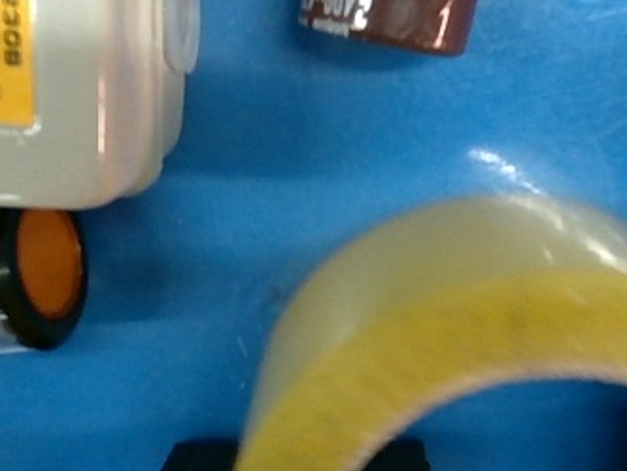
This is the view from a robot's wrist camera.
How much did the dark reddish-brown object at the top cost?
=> Can't tell from the photo
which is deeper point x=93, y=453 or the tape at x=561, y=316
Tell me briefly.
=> Measured from the camera, the farther of point x=93, y=453 and the tape at x=561, y=316 is point x=93, y=453.
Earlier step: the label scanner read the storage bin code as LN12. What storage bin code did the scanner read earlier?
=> The storage bin code was LN12.
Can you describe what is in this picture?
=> A large roll of clear, yellowish tape is on a blue surface, with a translucent container, a black-rimmed object with an orange face and part of a dark reddish-brown object around it.
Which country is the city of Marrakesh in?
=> Marrakesh is in Morocco.
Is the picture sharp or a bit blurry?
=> A bit blurry
